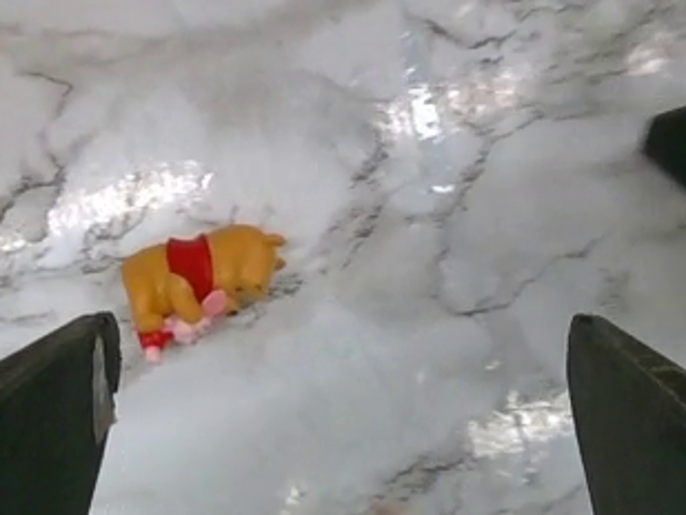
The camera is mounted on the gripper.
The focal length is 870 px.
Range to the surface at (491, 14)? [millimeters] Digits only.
292
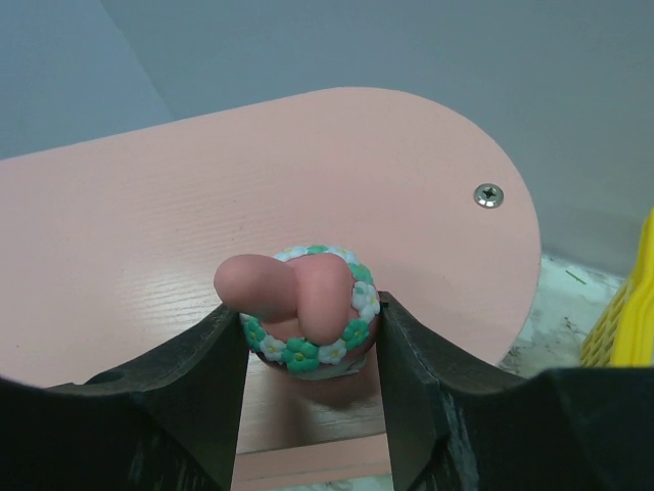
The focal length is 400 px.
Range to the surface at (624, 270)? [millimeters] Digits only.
498
